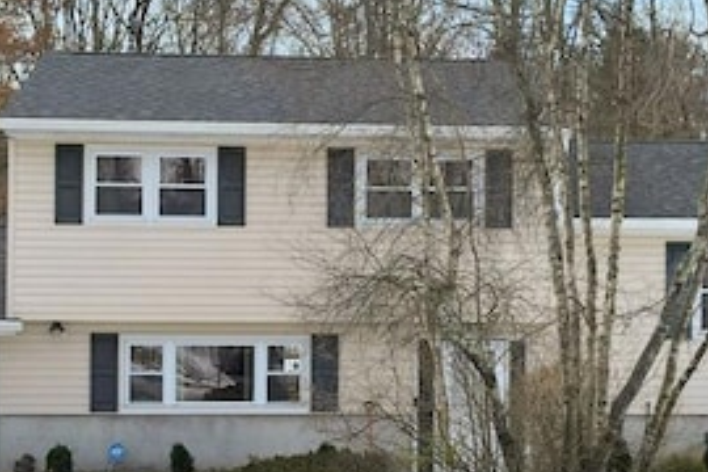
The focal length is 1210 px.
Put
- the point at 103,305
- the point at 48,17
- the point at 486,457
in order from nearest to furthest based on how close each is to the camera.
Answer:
the point at 486,457 → the point at 103,305 → the point at 48,17

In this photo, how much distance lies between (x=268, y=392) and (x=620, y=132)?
7835 millimetres

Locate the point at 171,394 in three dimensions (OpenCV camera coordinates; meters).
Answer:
(-2.44, 2.13, 16.18)

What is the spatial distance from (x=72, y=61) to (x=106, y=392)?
4893 mm

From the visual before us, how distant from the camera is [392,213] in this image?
1585 centimetres

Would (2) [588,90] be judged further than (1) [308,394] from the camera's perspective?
No

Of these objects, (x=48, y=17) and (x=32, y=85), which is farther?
(x=48, y=17)

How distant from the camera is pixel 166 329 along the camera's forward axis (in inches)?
631

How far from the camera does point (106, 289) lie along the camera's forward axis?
15704 mm

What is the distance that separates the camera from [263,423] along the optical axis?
1610 cm

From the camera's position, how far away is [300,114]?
1600 centimetres

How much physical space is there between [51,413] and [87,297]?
169 centimetres

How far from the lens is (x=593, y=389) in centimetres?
922

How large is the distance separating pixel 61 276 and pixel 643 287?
25.5ft

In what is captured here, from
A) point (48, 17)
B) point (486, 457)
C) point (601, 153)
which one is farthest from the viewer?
point (48, 17)

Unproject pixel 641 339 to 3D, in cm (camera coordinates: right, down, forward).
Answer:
(380, 138, 1606)

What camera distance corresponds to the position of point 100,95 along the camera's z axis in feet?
53.0

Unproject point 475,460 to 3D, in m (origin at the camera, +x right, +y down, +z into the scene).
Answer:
(0.95, 1.75, 9.40)

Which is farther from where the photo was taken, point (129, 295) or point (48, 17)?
point (48, 17)

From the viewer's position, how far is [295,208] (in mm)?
15945

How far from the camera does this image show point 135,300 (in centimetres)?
1573

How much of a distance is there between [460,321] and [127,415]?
780 cm

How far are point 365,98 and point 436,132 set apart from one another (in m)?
1.72
